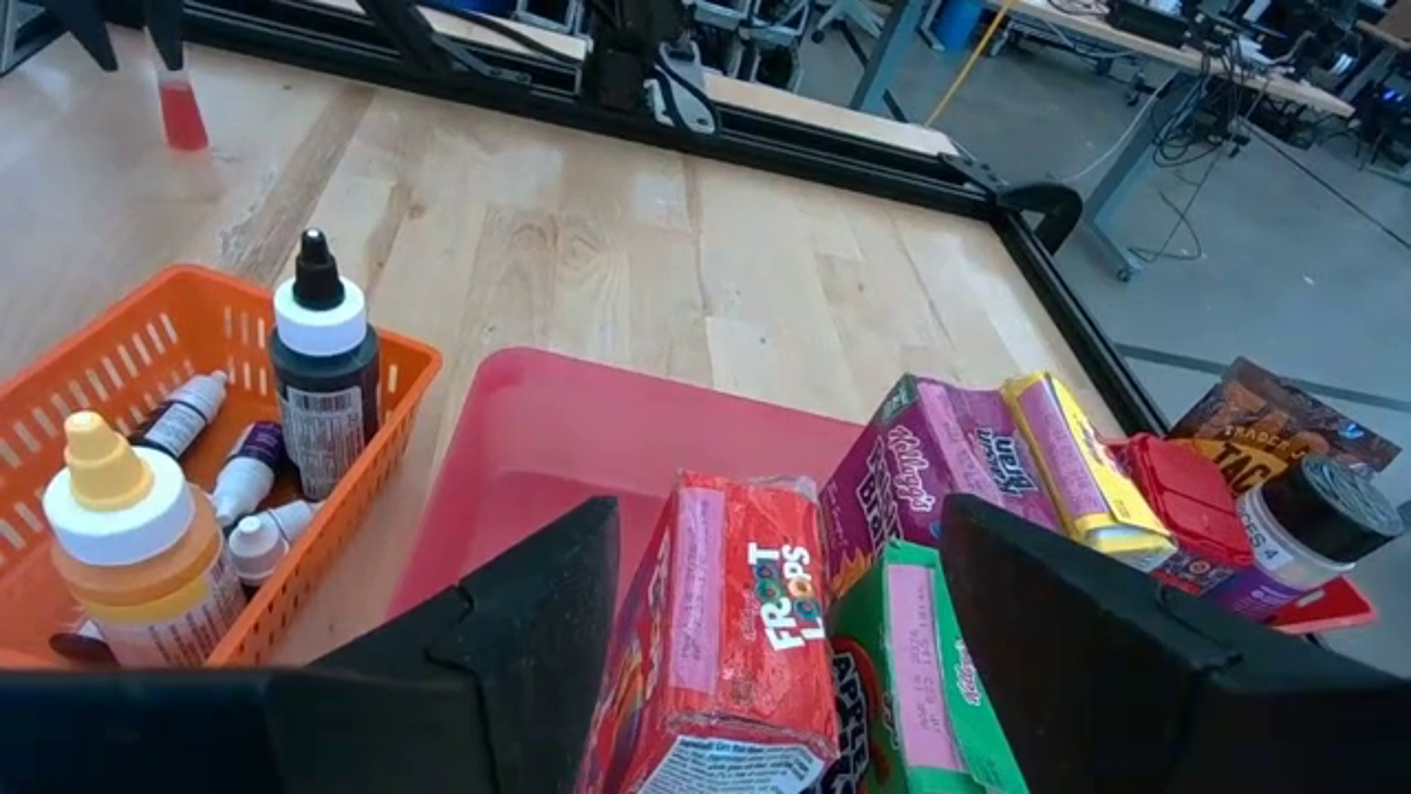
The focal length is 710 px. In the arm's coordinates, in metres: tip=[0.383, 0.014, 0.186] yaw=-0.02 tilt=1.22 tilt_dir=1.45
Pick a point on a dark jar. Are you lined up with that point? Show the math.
Dark jar: pixel (1323, 519)
Where the gripper would land if lowered vertically: (679, 716)
Offset right in the image ≈ 0.280 m
Offset up in the image ≈ 0.121 m
Image right, in the arm's axes = (cos(yaw), sin(yaw)) = (cos(-0.02), sin(-0.02)) = (1.000, -0.020)
Image up, in the arm's axes = (-sin(yaw), cos(yaw)) = (0.020, 1.000)
Move = offset right × image right + offset up × image up = 0.280 × (1.000, -0.020) + 0.121 × (0.020, 1.000) = (0.282, 0.115) m
Target = tip + move = (0.383, 0.014) + (0.282, 0.115) = (0.665, 0.129) m
Length of the move = √(0.282² + 0.115²) = 0.305 m
Lined up (within 0.02 m)? 0.305 ≥ 0.02, so no
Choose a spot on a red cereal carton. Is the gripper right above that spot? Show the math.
Red cereal carton: pixel (739, 629)
Where the gripper would land if lowered vertically: (679, 716)
Offset right in the image ≈ 0.014 m
Offset up in the image ≈ 0.020 m
Image right, in the arm's axes = (cos(yaw), sin(yaw)) = (cos(-0.02), sin(-0.02)) = (1.000, -0.020)
Image up, in the arm's axes = (-sin(yaw), cos(yaw)) = (0.020, 1.000)
Move = offset right × image right + offset up × image up = 0.014 × (1.000, -0.020) + 0.020 × (0.020, 1.000) = (0.014, 0.020) m
Target = tip + move = (0.383, 0.014) + (0.014, 0.020) = (0.397, 0.034) m
Length of the move = √(0.014² + 0.020²) = 0.024 m
Lined up (within 0.02 m)? 0.024 ≥ 0.02, so no
